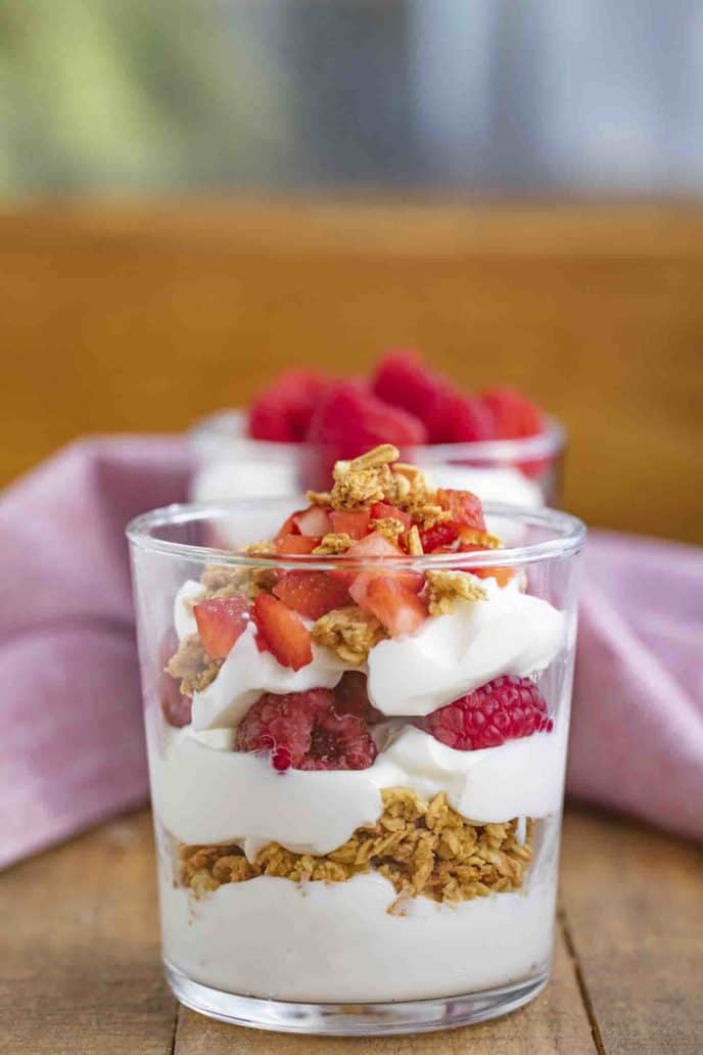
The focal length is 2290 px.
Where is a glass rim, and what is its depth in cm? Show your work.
Pixel: (330, 562)
Edges: (125, 531), (582, 543)
Size in the image = sqrt((582 - 125)^2 + (543 - 531)^2) = 457 px
True size: about 8.5 cm
Distance = focal length * true size / size in the image = 2290 * 8.5 / 457 = 42.6 cm
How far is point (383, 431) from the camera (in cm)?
56.3
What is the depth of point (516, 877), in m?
0.42
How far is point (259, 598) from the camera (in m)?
0.41
